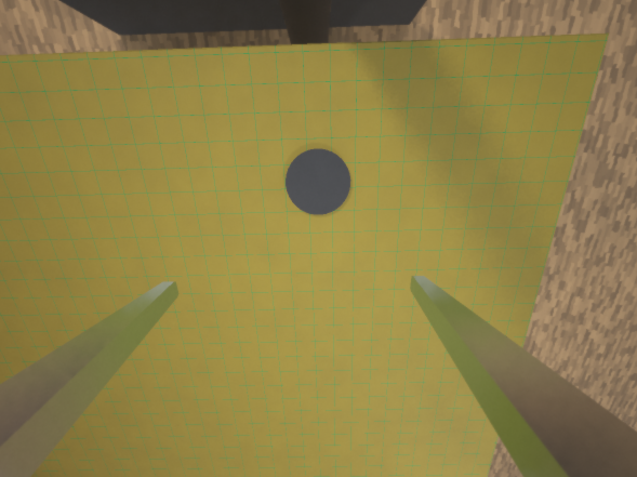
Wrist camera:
Between the coaster @ <318, 182> and the point at <167, 357>, how far is it? I need it in inches. Answer: about 17 inches
When you look at this photo, can you tell me which of the two, the point at <580, 209> or the point at <176, 211>, is positioned farther away from the camera that took it? Answer: the point at <580, 209>
Give me the range from the camera to the point at <132, 474>. I need it in inches. Answer: about 23 inches
Measured from the camera, is the point at <320, 403> farther than the point at <137, 90>? Write 1 for yes and 0 for no. Answer: 1
Report the depth value at the coaster @ <318, 182>. I need it in inches. Answer: about 15 inches
the point at <167, 357> vs the point at <633, 265>, which is further away Answer: the point at <633, 265>
